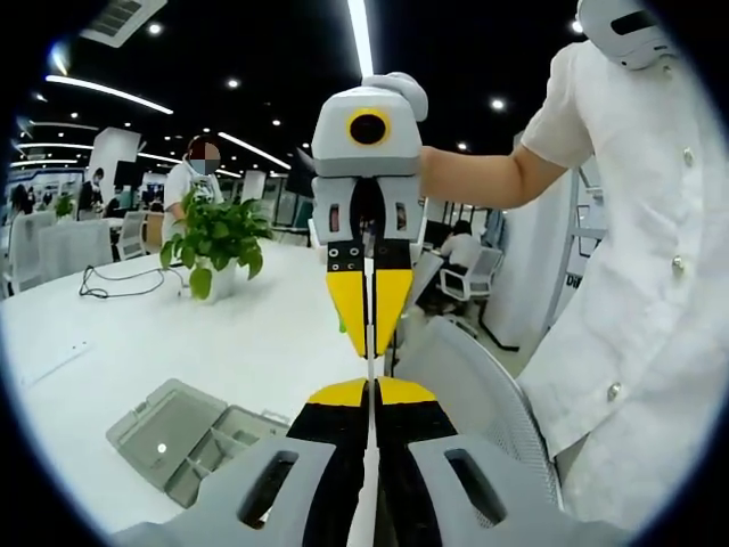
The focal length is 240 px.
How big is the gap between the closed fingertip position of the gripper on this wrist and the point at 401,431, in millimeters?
51

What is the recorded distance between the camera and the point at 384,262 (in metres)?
0.135

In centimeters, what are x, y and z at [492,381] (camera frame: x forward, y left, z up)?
(22.6, -13.9, -12.3)

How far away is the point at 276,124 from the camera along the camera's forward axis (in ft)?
12.567

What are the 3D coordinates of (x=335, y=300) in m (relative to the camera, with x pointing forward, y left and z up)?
(0.126, 0.018, -0.015)

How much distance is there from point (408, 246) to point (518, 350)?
2.215m

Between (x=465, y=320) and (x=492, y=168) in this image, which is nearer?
(x=492, y=168)

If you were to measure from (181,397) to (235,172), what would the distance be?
5871mm

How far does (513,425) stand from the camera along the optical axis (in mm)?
160

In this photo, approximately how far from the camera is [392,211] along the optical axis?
15.5 cm

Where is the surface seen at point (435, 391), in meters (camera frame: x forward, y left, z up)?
(0.287, -0.089, -0.161)

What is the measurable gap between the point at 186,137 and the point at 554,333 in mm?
6070

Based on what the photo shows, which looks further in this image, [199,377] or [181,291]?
[181,291]

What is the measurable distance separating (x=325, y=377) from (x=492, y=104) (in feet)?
11.490

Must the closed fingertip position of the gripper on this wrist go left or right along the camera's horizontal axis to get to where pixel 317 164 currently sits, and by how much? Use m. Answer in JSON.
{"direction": "left", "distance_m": 0.041}

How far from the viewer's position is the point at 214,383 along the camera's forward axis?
0.967 feet

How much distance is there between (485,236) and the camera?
2.470 m

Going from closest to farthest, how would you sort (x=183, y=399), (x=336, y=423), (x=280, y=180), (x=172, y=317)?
(x=336, y=423)
(x=183, y=399)
(x=172, y=317)
(x=280, y=180)

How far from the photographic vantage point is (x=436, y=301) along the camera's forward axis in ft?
8.890

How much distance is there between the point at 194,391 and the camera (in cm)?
23.0

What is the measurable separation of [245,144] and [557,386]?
5.699 m

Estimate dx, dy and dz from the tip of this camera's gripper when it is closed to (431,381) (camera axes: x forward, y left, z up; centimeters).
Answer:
(19.3, -8.4, -9.6)

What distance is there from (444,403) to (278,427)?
0.666 feet

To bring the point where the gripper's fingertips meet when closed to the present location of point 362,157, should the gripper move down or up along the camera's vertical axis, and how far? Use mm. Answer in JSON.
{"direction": "up", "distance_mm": 137}

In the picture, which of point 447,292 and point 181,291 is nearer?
point 181,291

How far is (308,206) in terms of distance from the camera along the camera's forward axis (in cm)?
196.4

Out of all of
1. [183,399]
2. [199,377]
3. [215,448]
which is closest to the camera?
[215,448]
